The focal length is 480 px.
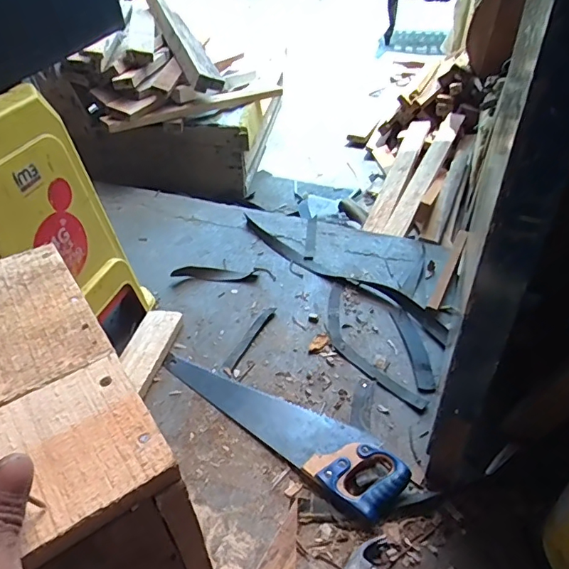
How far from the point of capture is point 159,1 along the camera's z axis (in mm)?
1587

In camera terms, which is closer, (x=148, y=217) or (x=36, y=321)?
(x=36, y=321)

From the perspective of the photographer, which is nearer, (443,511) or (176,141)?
(443,511)

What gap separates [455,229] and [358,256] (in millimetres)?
315

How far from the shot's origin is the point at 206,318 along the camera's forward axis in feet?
3.282

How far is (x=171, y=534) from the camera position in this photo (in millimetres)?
302

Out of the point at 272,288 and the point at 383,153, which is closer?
the point at 272,288

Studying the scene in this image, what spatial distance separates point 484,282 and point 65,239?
2.059 ft

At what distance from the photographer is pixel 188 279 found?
3.568 feet

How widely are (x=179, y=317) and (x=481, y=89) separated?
110.5cm

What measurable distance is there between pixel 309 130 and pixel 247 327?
4.205 ft

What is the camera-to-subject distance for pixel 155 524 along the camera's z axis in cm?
28.3

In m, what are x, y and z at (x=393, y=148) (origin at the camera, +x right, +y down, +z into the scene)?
(0.353, -0.440, 1.561)

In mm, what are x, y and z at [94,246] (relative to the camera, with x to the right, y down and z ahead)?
(-331, -66, 843)

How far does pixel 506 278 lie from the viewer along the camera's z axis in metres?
0.483

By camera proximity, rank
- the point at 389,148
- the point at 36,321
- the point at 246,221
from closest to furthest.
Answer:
the point at 36,321 → the point at 246,221 → the point at 389,148

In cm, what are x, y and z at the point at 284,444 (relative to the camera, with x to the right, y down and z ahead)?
(-0.1, 25.6, 77.3)

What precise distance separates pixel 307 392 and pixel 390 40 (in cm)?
233.9

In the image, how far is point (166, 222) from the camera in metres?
1.253

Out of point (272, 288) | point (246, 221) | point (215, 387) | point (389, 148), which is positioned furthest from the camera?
point (389, 148)

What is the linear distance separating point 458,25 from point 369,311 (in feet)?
4.741

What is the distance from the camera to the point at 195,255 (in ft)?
3.812

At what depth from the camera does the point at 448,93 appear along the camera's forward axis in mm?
1515
